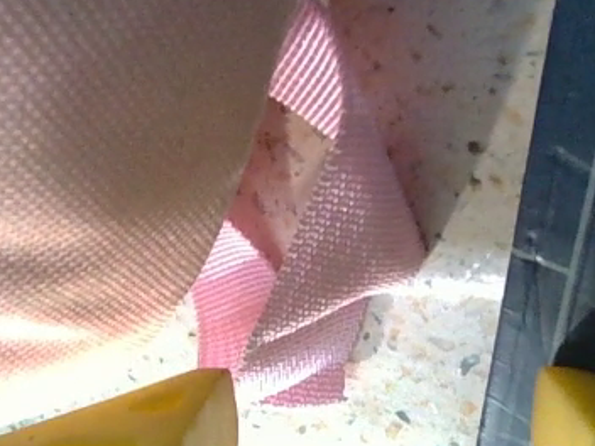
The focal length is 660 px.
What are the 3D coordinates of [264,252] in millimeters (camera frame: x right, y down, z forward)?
(-6, 5, 130)

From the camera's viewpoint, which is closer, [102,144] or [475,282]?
[102,144]

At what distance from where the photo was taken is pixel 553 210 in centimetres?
8.2

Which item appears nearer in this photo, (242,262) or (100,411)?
(100,411)

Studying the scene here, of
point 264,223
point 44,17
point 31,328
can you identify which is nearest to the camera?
point 44,17

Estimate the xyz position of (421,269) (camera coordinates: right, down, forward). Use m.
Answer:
(0.020, 0.008, 0.108)

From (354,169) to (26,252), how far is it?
42mm

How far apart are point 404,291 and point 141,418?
0.05 meters

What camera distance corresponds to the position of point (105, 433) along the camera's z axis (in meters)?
0.08

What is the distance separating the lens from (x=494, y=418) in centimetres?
11.2

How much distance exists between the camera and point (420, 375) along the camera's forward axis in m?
0.12

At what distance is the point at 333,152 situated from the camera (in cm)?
9.3

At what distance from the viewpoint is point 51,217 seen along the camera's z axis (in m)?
0.08

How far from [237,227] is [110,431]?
59mm

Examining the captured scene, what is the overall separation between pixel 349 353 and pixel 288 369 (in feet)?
0.05

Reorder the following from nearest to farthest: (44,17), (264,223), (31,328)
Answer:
1. (44,17)
2. (31,328)
3. (264,223)

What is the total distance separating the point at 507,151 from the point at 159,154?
4.7 centimetres

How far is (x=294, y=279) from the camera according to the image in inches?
3.81

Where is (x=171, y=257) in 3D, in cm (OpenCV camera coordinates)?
(-1.6, 0.4, 9.0)

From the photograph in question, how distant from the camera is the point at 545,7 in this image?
0.08 metres

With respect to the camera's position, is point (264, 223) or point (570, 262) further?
point (264, 223)

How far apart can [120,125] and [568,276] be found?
59 millimetres

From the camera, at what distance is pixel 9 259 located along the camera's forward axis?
3.08 inches
